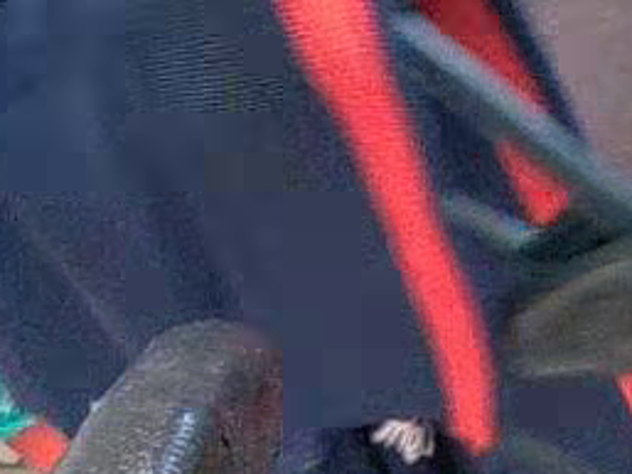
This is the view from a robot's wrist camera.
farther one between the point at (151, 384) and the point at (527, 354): point at (527, 354)
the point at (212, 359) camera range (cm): 9
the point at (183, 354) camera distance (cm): 9
